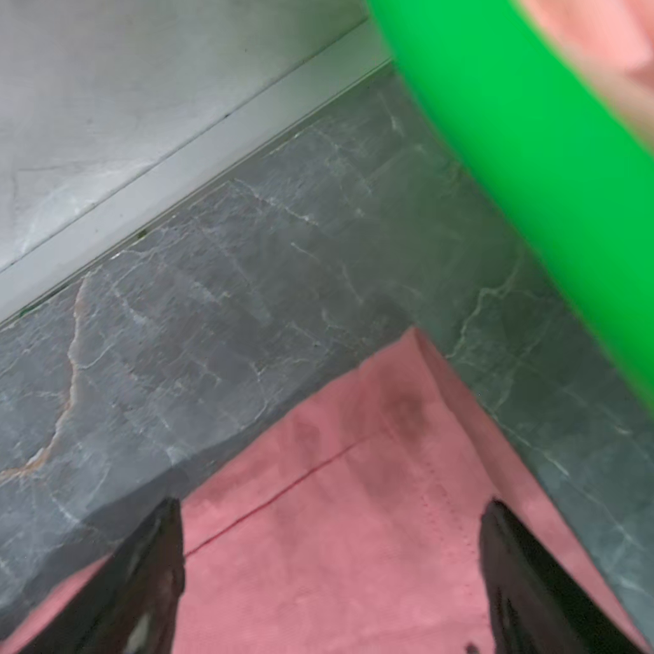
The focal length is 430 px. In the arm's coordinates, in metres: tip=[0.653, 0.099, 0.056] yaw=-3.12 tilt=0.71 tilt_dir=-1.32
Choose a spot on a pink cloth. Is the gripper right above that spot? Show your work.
Pink cloth: pixel (331, 527)
Spot straight below the gripper: (353, 480)
Offset right in the picture ≈ -0.006 m
Offset up in the picture ≈ -0.012 m
Picture right, in the arm's axes = (cos(yaw), sin(yaw)) = (cos(-3.12), sin(-3.12)) = (-1.000, -0.022)
Picture up, in the arm's axes = (-sin(yaw), cos(yaw)) = (0.022, -1.000)
Move = offset right × picture right + offset up × picture up = -0.006 × (-1.000, -0.022) + (-0.012) × (0.022, -1.000) = (0.006, 0.012) m
New position = tip + move = (0.653, 0.099) + (0.006, 0.012) = (0.659, 0.111) m
Distance to move = √(0.006² + 0.012²) = 0.013 m
Lined up (within 0.02 m)? 0.013 < 0.02, so yes
